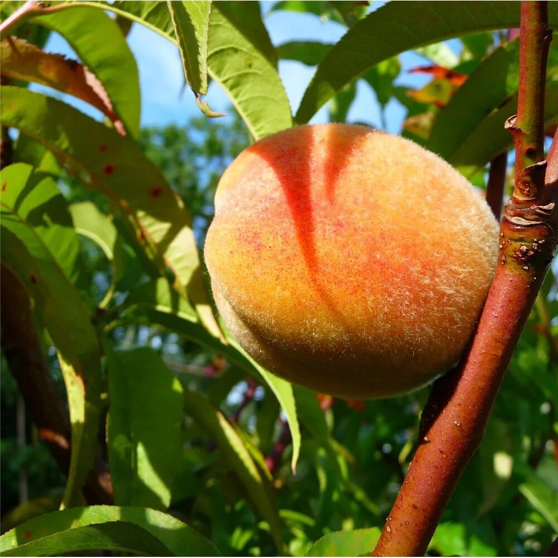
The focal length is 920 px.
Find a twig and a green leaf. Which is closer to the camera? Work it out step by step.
Twig: at (496, 183), depth: about 26.2 cm
Green leaf: at (231, 351), depth: about 30.9 cm
Compare the depths: 26.2 < 30.9
Answer: twig
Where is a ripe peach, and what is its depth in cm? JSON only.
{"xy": [350, 258], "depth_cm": 20.9}
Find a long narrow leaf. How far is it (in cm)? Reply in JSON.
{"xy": [143, 427], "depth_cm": 28.0}
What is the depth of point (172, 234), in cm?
28.9
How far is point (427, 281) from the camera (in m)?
0.21
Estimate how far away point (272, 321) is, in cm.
21.5
